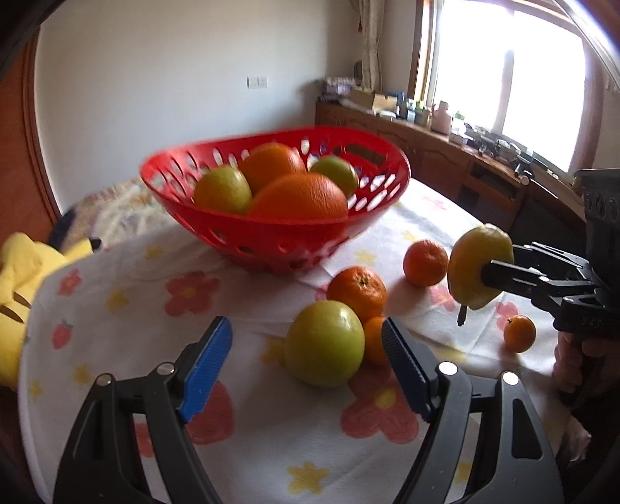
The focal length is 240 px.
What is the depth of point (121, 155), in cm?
131.2
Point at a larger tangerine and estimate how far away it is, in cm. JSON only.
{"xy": [359, 289], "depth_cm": 15.8}
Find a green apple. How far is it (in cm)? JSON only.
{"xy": [324, 343], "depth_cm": 12.2}
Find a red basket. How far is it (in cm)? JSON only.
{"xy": [271, 237], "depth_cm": 12.9}
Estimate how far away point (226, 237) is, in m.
0.13
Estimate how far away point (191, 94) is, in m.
1.34
